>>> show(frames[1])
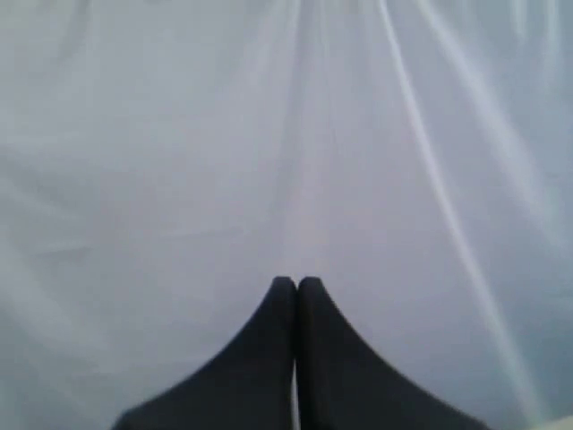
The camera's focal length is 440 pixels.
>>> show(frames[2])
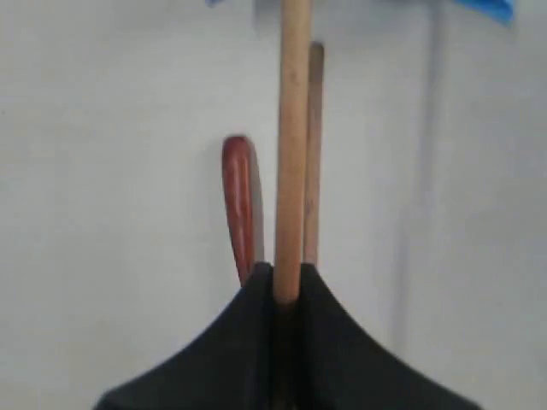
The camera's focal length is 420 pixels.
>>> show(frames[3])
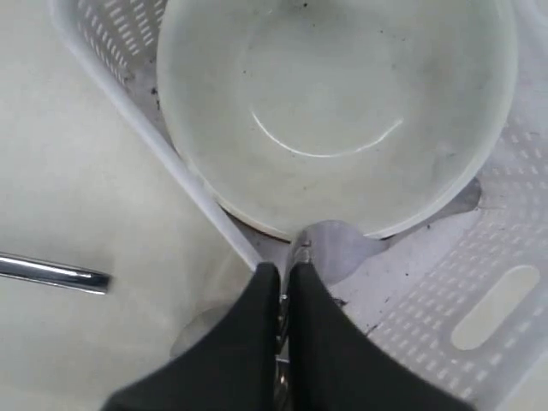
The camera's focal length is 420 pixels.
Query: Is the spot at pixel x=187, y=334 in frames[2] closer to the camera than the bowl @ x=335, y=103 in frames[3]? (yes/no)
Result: no
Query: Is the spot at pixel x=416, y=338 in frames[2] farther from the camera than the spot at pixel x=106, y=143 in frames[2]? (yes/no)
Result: no
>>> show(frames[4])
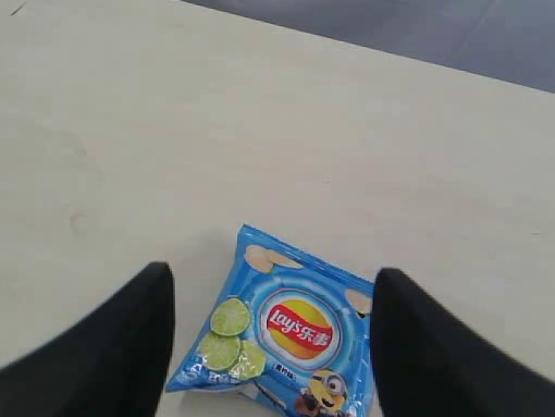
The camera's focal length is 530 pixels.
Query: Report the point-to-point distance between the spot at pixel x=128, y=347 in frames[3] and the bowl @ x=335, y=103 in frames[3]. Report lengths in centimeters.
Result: 15.9 cm
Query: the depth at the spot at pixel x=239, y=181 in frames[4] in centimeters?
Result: 46.8 cm
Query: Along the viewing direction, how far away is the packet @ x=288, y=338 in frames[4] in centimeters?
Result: 34.9 cm
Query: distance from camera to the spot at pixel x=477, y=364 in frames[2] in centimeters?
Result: 20.3 cm
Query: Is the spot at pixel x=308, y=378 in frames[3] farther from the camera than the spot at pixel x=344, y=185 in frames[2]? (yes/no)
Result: no
